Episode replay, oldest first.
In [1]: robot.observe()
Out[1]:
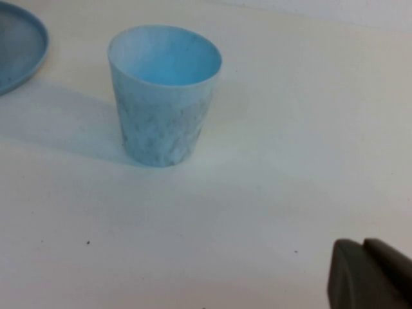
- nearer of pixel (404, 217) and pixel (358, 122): Pixel (404, 217).
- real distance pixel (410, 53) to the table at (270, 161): 0.281 m.
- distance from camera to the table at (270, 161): 0.320 m.
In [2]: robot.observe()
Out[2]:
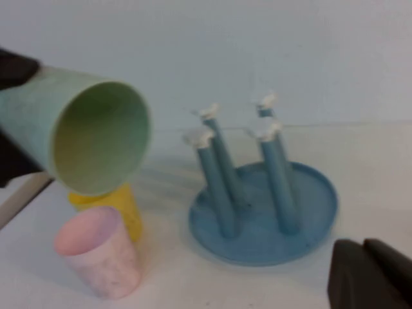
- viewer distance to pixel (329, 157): 0.501 m.
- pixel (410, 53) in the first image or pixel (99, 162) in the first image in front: Pixel (99, 162) in the first image.
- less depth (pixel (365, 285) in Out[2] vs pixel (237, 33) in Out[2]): Pixel (365, 285) in Out[2].
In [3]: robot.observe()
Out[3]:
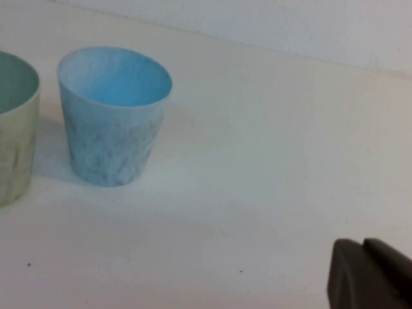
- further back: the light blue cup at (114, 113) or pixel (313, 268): Pixel (313, 268).
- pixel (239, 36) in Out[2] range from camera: 0.588 m.
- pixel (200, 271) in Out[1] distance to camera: 0.248 m.
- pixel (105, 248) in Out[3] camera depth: 0.261 m.
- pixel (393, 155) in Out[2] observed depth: 0.468 m.
